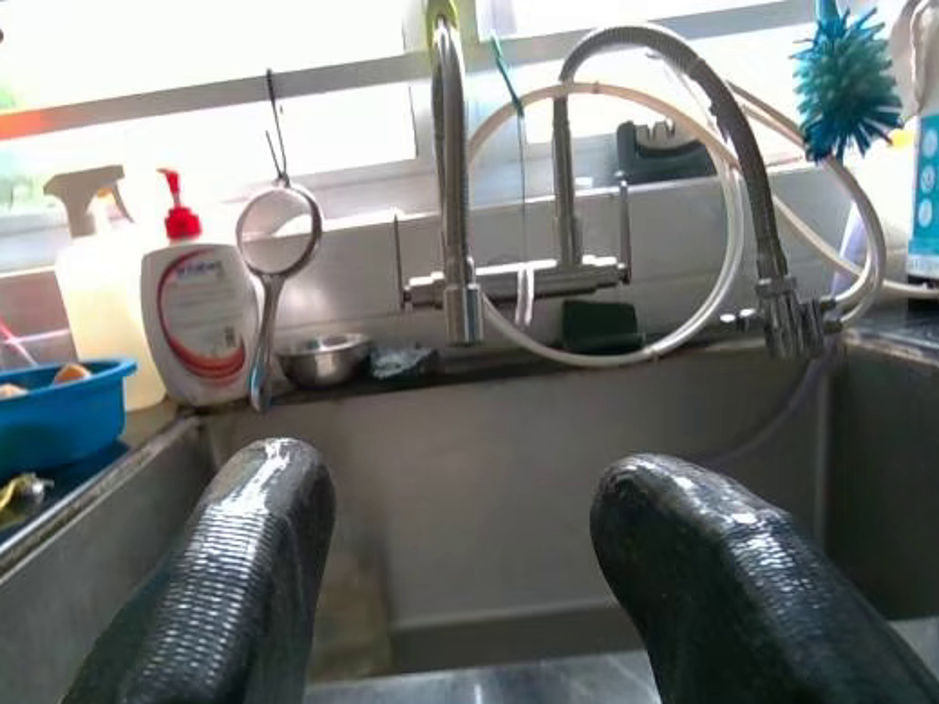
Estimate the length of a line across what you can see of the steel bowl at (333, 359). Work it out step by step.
Actual span ~ 7.0 cm
Opposite edges: (285, 372), (369, 351)
Apparent span = sqrt((369 - 285)**2 + (372 - 351)**2) = 87 px
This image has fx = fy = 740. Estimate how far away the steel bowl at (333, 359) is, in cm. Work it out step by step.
Distance from the camera = focal length * actual span / apparent span = 740 * 7.0 / 87 = 59.5 cm
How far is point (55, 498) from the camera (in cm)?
40.6
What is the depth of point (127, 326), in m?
0.594
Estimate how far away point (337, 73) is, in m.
0.600
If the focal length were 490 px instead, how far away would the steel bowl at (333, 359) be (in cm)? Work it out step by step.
Distance from the camera = focal length * actual span / apparent span = 490 * 7.0 / 87 = 39.4 cm
